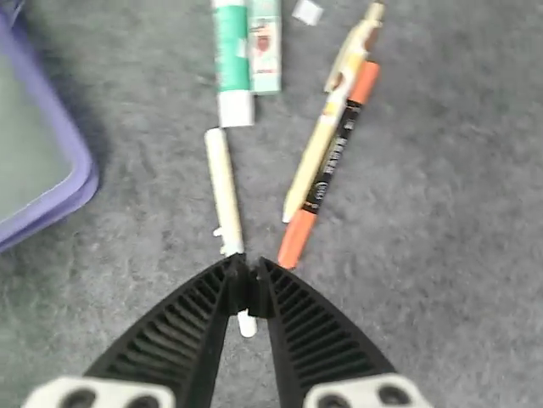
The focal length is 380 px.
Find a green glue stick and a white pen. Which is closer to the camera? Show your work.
Green glue stick: at (236, 104), depth ~ 22.9 cm
White pen: at (229, 229), depth ~ 25.2 cm
Comparison: 22.9 < 25.2
Answer: green glue stick
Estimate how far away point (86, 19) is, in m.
0.238
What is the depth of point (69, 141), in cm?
24.8
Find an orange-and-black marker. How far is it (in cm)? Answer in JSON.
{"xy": [300, 225], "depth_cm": 25.1}
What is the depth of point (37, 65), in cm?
24.6
